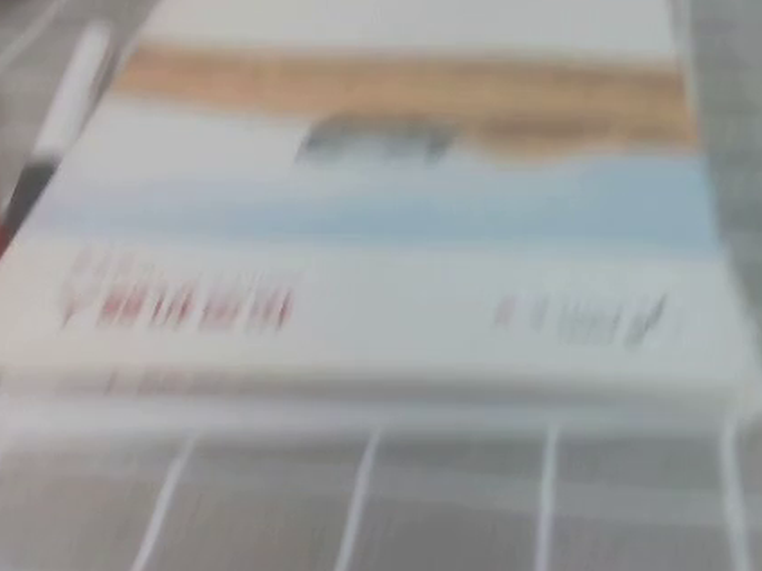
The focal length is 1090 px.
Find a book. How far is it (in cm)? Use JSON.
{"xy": [368, 173], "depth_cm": 36.0}
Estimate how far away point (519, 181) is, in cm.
35.8
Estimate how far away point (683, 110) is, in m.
0.397
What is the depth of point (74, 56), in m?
0.443
